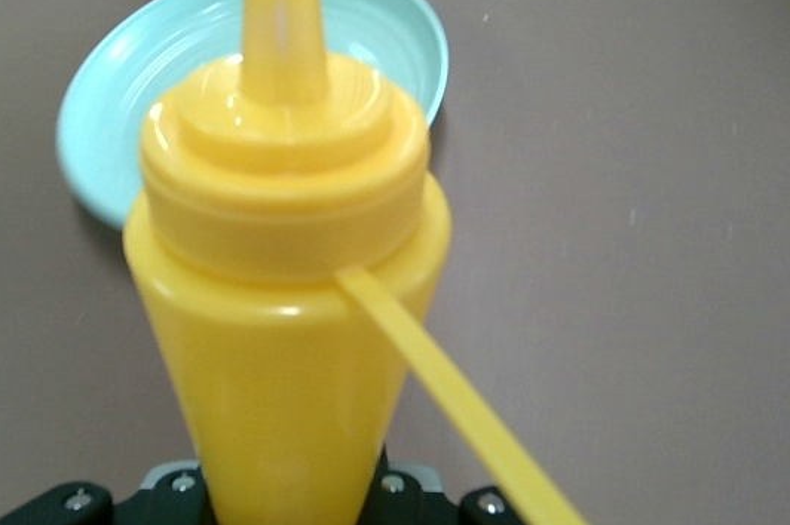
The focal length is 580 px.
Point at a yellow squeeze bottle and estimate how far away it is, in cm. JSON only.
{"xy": [285, 154], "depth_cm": 7.1}
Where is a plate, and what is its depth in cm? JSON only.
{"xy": [380, 22], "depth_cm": 31.7}
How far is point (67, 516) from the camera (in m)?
0.104
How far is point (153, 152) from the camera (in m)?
0.074
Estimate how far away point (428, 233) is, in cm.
8.4
